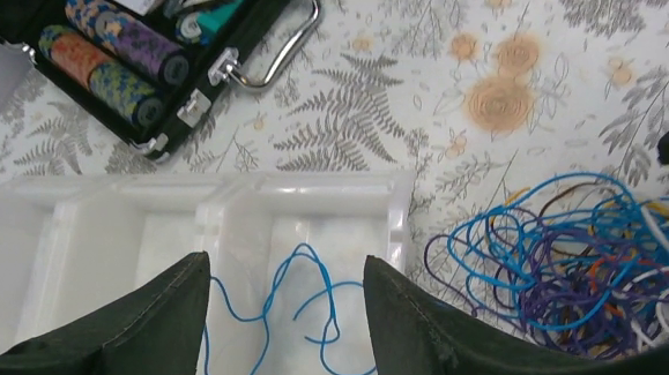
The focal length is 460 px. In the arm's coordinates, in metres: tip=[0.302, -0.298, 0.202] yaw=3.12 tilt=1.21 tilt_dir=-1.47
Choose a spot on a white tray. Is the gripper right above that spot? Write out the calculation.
White tray: at (51, 248)
Spot straight below the gripper: (371, 316)
Error right in the image: about -0.213 m
Error up in the image: about 0.045 m
Image right, in the arm's axes = (cos(yaw), sin(yaw)) = (cos(3.12), sin(3.12)) = (-1.000, 0.022)
Image up, in the arm's axes = (-sin(yaw), cos(yaw)) = (-0.022, -1.000)
Move = error right * image right + error up * image up = -0.213 * (-1.000, 0.022) + 0.045 * (-0.022, -1.000) = (0.212, -0.050) m
New position = tip + move = (0.302, -0.298) + (0.212, -0.050) = (0.514, -0.348) m
Length of the move = sqrt(0.212^2 + (-0.050)^2) = 0.218 m
Lined up (within 0.02 m)? 0.218 >= 0.02, so no
